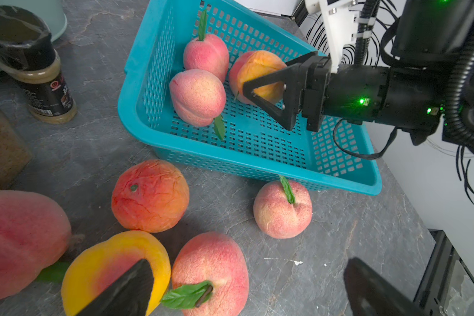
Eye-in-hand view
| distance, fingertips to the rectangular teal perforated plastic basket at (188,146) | 0.116 m |
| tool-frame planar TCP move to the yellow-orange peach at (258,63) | 0.014 m right, 0.066 m up |
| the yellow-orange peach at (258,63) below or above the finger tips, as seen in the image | above |
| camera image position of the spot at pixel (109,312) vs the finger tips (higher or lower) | lower |
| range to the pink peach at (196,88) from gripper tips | 0.213 m |
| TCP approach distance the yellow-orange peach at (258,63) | 0.212 m |
